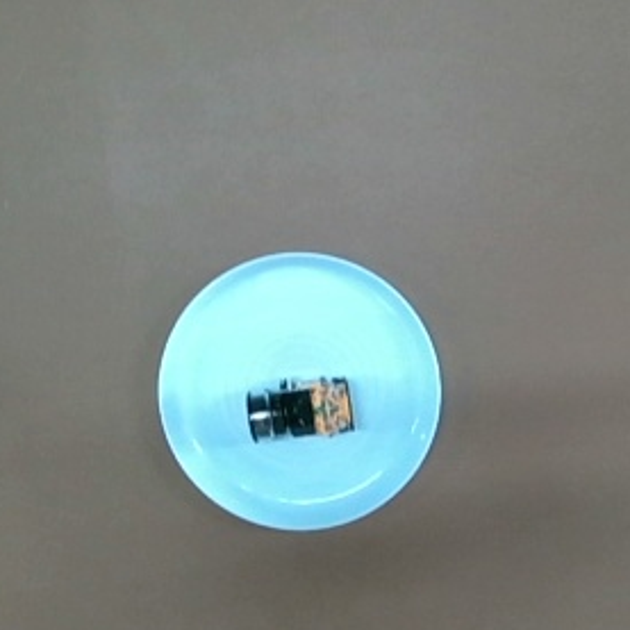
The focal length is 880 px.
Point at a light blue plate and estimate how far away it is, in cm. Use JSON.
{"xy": [296, 315], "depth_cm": 58.3}
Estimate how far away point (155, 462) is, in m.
0.597
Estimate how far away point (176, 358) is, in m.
0.577
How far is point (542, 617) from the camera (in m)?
0.627
